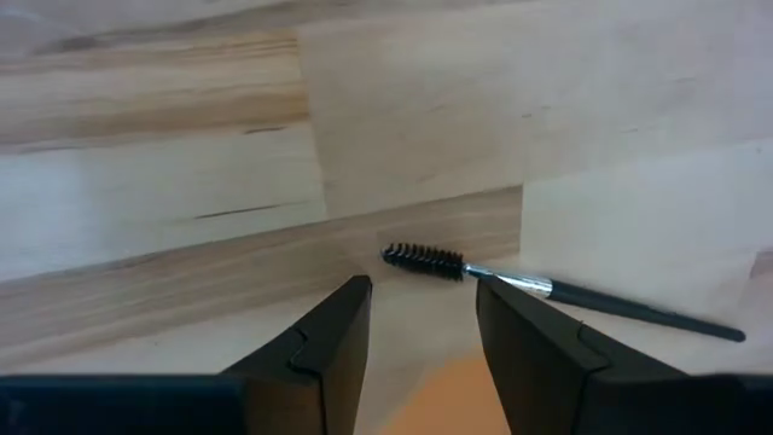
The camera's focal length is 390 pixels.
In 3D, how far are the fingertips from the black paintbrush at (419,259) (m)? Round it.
About 0.01m
